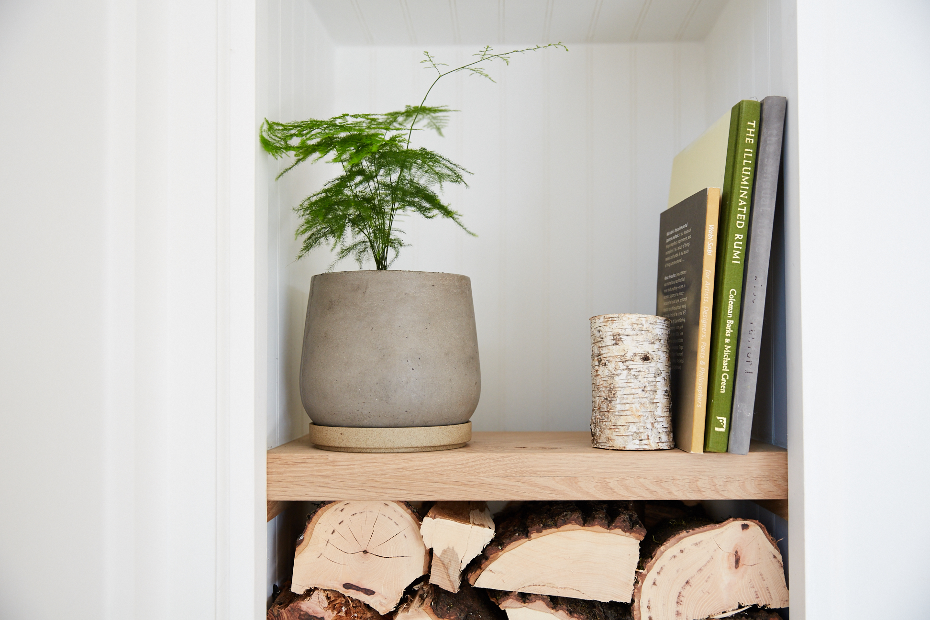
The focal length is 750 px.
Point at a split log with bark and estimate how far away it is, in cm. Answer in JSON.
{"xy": [564, 550], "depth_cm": 54.7}
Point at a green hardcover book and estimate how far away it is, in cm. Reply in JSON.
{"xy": [729, 270], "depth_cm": 53.8}
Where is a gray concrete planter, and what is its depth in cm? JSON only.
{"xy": [390, 350], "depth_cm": 55.4}
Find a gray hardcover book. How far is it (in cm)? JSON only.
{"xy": [755, 272], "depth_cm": 53.4}
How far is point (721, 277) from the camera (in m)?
0.544
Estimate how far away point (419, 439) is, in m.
0.553
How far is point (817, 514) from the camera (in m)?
0.510
